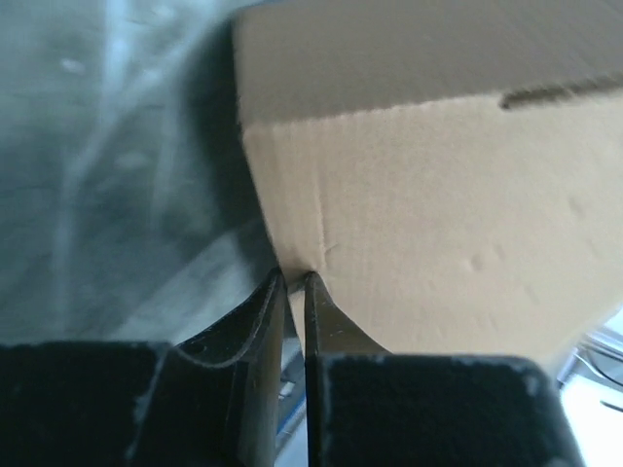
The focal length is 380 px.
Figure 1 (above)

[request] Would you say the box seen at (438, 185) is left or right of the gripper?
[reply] right
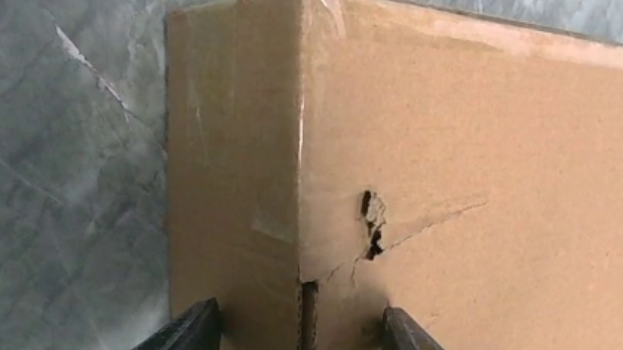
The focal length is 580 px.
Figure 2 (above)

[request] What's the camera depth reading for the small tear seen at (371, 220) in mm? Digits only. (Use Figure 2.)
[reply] 136
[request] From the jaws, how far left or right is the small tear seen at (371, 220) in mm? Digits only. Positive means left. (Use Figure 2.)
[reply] -17
